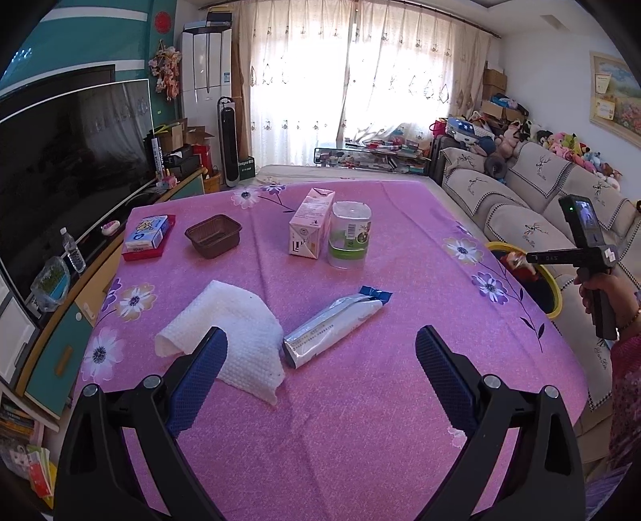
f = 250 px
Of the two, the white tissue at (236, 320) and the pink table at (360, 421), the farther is the white tissue.
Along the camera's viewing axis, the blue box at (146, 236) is 30 cm out.
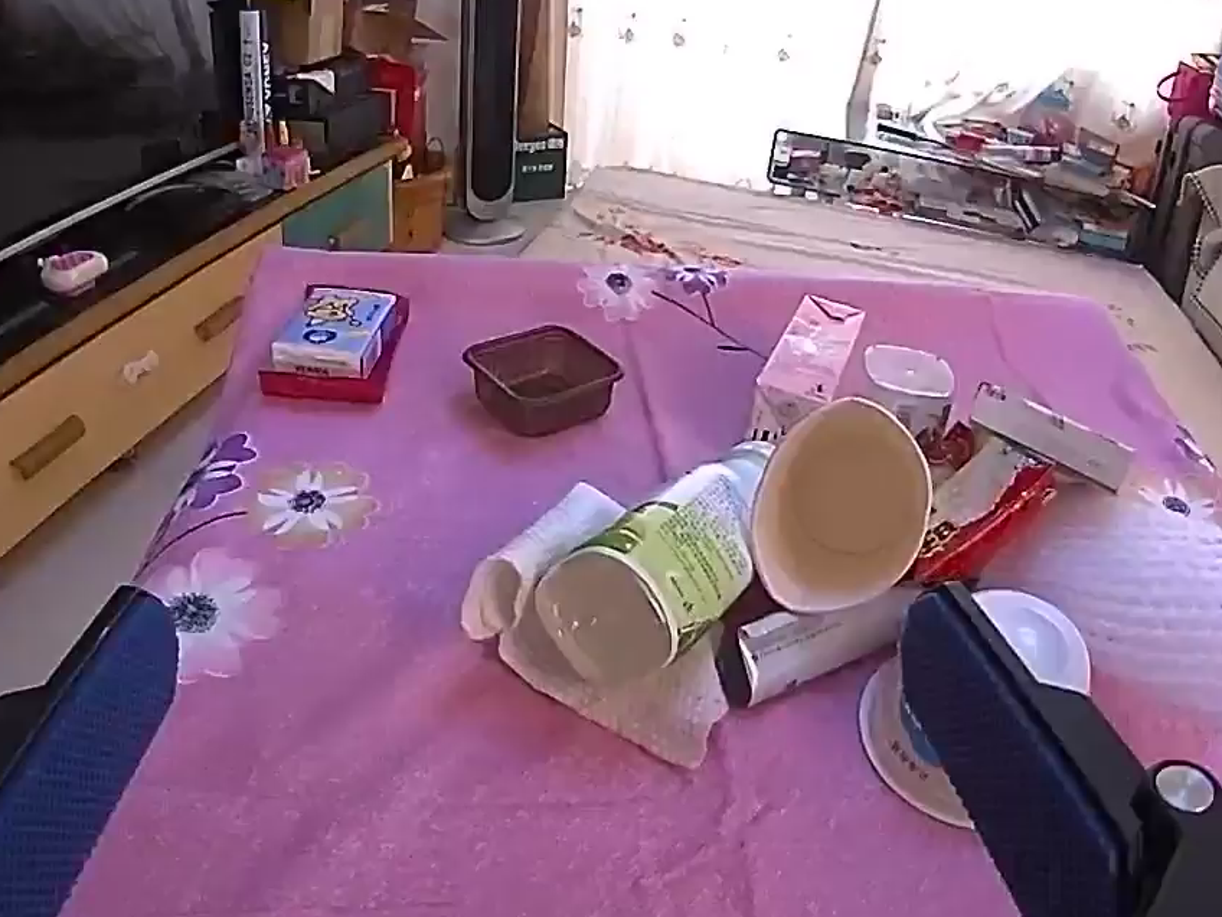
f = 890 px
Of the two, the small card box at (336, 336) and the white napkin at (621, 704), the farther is the small card box.
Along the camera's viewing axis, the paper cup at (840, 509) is 31 cm out.
